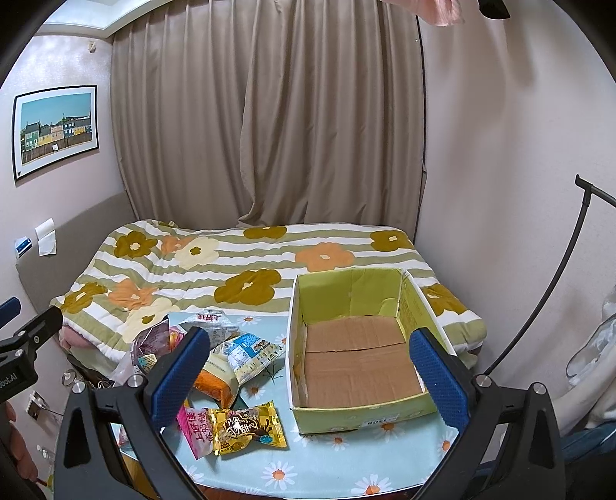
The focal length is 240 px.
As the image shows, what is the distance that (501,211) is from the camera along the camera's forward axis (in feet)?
2.180

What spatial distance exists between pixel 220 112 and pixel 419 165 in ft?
4.251

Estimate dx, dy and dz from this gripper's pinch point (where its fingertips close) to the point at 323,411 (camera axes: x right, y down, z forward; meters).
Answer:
(0.015, 0.144, 0.117)

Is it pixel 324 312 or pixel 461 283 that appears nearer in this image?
pixel 324 312

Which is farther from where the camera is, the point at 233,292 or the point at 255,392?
the point at 233,292

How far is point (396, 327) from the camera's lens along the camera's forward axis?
19.82 inches

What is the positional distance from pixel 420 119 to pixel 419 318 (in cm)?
129.9

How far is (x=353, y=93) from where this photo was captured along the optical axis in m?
1.103

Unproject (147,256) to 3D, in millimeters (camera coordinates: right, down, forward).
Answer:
(-926, -38, 1123)

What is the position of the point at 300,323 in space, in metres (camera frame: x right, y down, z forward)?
(-0.019, 0.121, 0.468)

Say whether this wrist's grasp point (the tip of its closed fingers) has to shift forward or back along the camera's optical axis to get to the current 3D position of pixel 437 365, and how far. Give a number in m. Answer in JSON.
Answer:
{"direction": "back", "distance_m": 0.043}

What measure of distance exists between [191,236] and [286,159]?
796 millimetres

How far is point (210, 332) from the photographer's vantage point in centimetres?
40.7

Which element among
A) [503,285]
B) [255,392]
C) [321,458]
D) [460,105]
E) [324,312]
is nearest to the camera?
[321,458]

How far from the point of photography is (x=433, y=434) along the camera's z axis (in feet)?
0.920

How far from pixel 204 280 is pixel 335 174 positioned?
3.299ft

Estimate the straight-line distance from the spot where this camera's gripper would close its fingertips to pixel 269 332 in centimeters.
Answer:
42.8

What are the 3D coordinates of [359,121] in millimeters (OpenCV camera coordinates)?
(300, -858, 1220)

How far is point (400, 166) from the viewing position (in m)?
1.336

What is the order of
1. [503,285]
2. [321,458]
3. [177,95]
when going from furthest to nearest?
[177,95] > [503,285] > [321,458]

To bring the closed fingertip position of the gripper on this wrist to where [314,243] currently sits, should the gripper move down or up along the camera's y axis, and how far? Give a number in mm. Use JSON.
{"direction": "up", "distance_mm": 141}

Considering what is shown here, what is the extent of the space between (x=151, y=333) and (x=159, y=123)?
5.280 feet

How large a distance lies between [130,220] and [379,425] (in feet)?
6.270

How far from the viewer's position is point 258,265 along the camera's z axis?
112.1 cm

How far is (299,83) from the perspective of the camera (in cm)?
108.6

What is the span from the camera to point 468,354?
0.619m

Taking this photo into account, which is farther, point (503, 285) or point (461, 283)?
point (461, 283)
